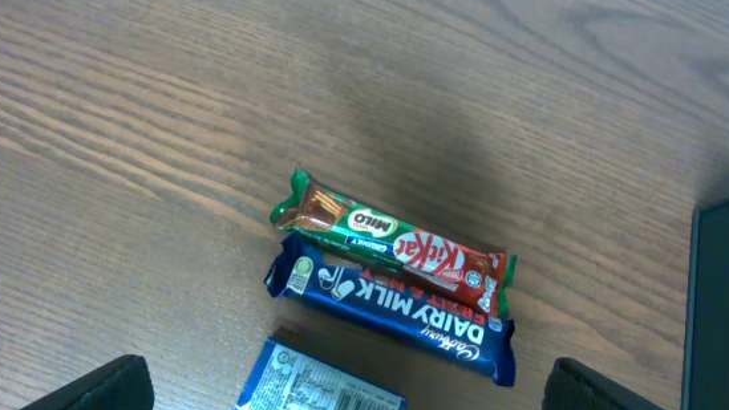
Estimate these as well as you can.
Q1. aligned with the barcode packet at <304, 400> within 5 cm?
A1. no

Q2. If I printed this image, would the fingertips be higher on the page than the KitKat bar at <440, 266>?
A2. No.

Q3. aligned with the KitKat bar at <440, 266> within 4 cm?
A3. no

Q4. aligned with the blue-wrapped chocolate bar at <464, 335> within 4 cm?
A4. no

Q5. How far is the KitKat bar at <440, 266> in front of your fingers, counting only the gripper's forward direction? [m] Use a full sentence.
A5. To be level with the KitKat bar at <440, 266>, the gripper must still advance 0.132 m.

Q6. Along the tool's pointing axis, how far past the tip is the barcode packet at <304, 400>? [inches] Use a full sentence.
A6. Looking down the gripper's axis, the fingertips are behind the barcode packet at <304, 400> by 3.0 in.

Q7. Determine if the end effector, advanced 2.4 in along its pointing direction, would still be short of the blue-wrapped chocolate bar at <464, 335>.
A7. yes

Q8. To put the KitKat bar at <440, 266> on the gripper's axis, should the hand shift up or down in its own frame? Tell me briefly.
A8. Move down.

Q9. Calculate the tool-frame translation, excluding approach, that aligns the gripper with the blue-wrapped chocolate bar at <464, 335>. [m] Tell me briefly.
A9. It's 0.064 m to the right and 0.080 m down.

